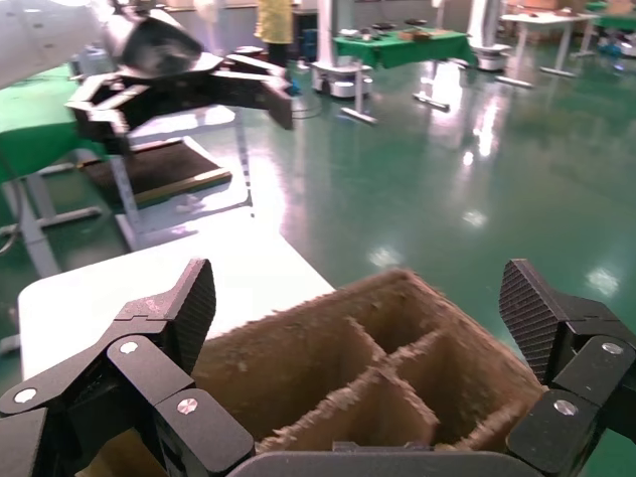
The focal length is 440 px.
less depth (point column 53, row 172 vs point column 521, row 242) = point column 521, row 242
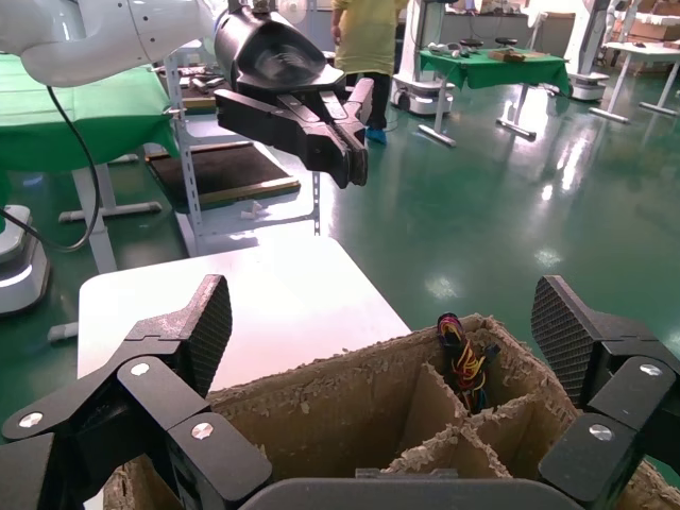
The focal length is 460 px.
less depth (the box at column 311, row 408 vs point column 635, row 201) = the box at column 311, row 408
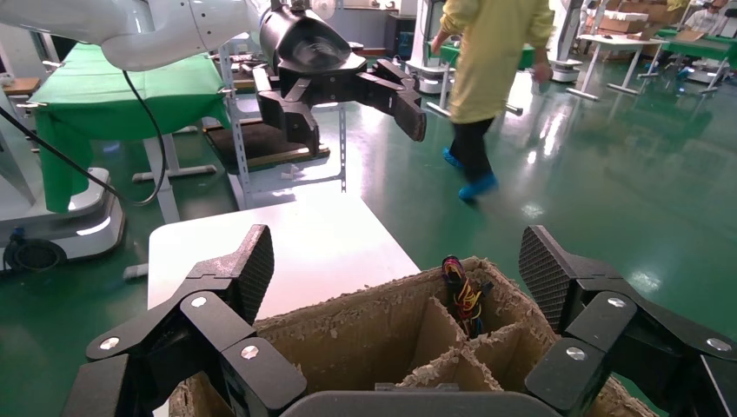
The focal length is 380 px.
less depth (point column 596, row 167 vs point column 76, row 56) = point column 76, row 56
